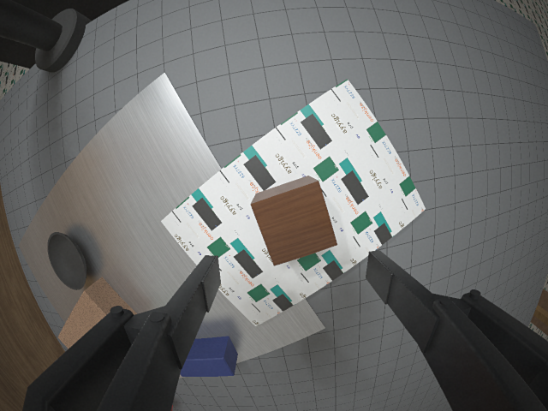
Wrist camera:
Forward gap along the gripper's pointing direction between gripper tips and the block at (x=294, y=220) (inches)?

1.7

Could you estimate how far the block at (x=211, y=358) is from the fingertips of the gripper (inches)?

6.8

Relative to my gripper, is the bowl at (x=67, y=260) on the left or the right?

left

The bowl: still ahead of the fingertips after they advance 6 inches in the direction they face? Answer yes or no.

no

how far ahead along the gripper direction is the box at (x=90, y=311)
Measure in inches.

2.5

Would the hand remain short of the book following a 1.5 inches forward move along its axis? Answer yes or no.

yes

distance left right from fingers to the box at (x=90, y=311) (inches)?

8.8 to the left

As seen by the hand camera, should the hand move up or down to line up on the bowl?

down

